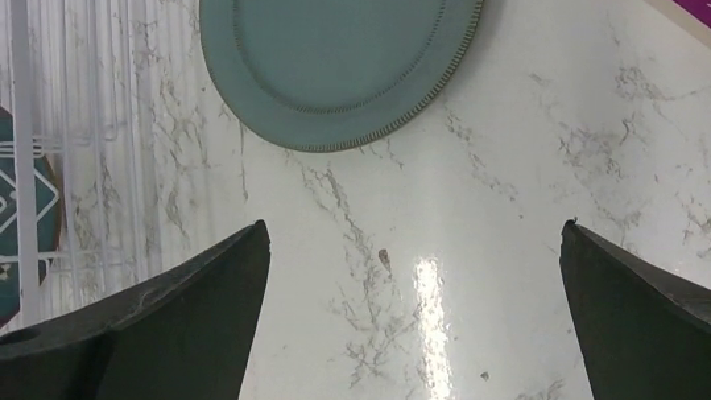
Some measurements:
> To tow the dish rack at (27,46) further from the centre of the photo, which side of it should the rope be tied to, left or right?
Left
> Suppose a robot must pull the dish rack at (27,46), not push it, so it ends up further off-centre in the image. Which side of the dish rack at (27,46) should the gripper hold, right or left?
Left
